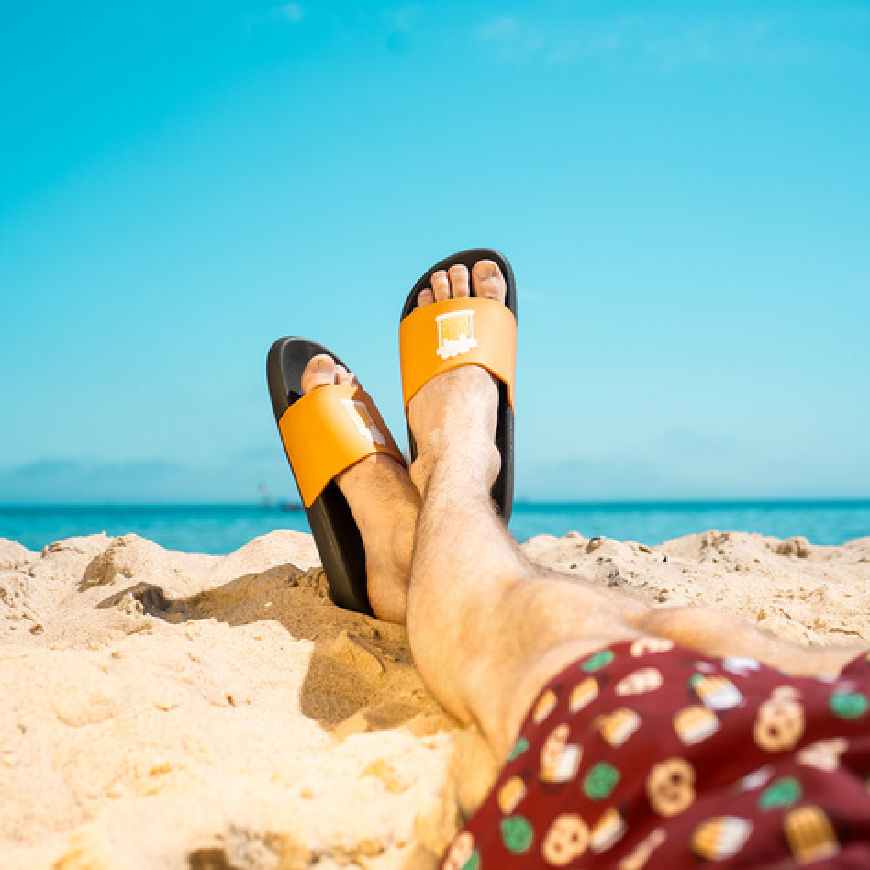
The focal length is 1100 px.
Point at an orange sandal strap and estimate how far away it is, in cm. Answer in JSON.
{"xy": [333, 435], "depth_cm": 107.1}
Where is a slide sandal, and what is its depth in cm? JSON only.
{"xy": [325, 456], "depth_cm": 106.1}
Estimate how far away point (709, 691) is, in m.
0.557
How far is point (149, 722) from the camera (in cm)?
70.9
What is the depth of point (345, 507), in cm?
105.1
